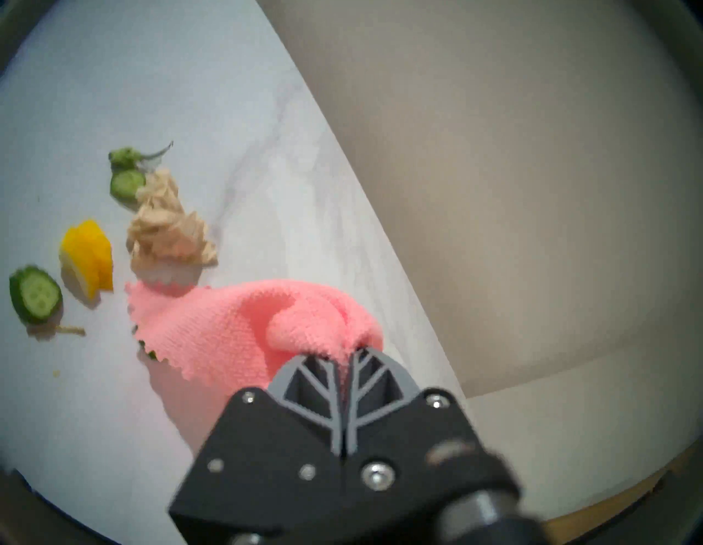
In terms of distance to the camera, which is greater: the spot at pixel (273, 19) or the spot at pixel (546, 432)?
the spot at pixel (546, 432)

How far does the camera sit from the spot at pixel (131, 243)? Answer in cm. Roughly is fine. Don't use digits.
fifteen centimetres

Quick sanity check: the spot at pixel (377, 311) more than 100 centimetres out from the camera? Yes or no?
no

